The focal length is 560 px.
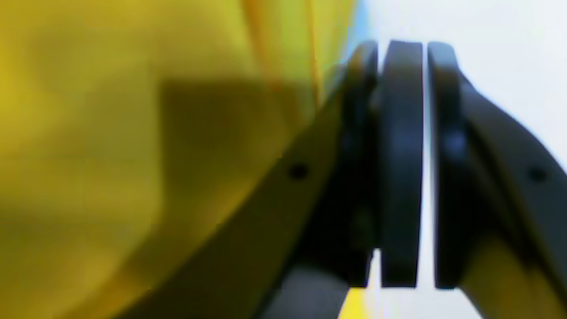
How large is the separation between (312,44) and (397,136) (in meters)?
0.058

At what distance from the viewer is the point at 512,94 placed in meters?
0.153

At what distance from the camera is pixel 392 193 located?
0.290ft

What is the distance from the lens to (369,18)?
0.142 m

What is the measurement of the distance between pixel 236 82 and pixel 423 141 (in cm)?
6.1

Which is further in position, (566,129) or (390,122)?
(566,129)

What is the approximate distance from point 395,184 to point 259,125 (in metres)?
0.059

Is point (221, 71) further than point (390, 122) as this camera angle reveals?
Yes

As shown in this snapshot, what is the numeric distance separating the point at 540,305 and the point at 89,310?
12.2cm

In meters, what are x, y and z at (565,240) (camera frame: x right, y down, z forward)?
(0.034, 0.010, 0.064)

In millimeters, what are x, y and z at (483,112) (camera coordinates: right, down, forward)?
(33, -8, 89)

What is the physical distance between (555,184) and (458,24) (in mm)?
82

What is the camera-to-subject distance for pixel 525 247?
66 millimetres

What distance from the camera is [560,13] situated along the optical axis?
0.145 metres

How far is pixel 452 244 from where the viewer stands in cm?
9.2

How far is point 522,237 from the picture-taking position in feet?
0.221

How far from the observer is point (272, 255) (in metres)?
0.071

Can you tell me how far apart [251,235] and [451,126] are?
0.118 feet

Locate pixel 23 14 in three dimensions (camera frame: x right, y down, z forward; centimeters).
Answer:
(-5.4, -3.2, 13.6)

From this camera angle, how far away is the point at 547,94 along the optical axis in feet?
0.505
